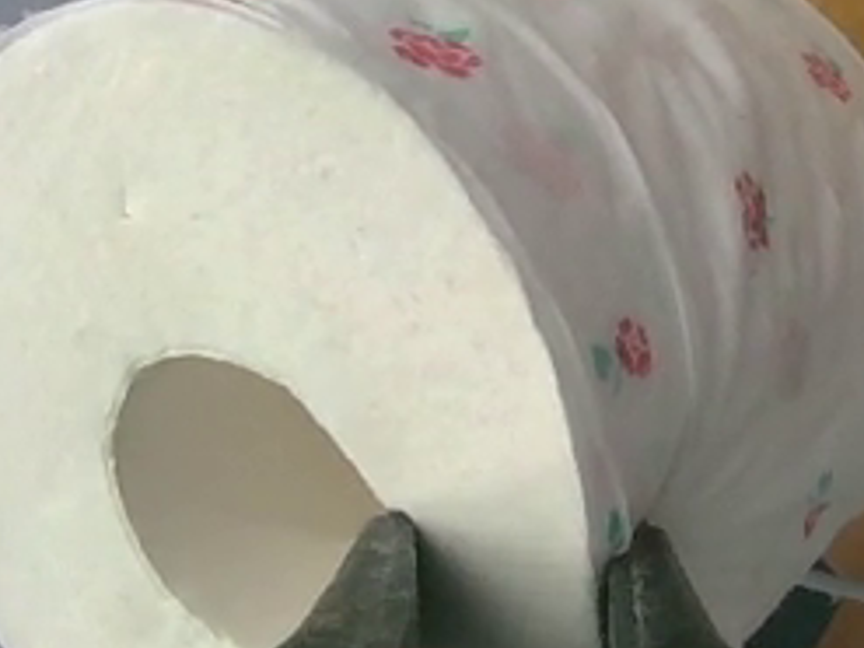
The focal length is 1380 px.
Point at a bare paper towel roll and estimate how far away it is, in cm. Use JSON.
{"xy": [536, 250], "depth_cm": 13.0}
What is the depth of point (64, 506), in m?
0.17
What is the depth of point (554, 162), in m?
0.14
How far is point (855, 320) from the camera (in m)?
0.19
